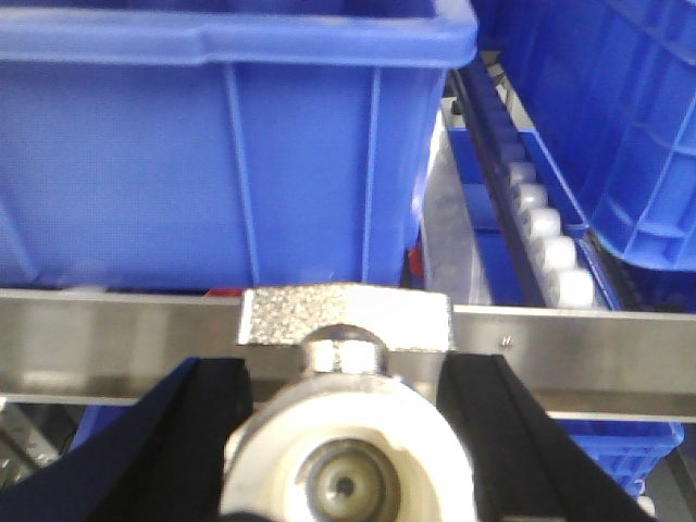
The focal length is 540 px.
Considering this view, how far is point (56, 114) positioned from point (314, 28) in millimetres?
139

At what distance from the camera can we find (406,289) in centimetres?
10.7

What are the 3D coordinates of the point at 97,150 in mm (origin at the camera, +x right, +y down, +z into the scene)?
(-124, -45, 280)

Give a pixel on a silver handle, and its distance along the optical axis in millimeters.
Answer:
[345, 318], 100 millimeters

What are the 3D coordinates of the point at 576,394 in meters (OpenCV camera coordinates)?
(0.143, 0.094, 0.322)

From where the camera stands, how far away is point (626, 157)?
361 mm

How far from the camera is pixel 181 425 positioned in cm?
9.1

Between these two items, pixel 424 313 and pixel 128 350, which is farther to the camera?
pixel 128 350

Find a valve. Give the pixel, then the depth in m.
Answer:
[348, 452], 0.094 m

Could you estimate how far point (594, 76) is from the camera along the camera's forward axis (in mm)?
405

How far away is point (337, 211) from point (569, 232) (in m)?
0.215

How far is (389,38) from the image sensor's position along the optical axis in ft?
0.741

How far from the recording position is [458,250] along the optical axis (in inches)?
14.27

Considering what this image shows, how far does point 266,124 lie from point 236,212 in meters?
0.060

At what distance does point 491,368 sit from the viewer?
10.7cm

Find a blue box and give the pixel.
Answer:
(218, 141)

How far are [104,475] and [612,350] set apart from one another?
1.009ft

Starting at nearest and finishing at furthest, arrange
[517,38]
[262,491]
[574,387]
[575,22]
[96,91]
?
[262,491], [96,91], [574,387], [575,22], [517,38]

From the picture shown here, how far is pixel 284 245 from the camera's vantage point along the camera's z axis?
0.321m

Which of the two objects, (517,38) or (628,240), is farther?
(517,38)
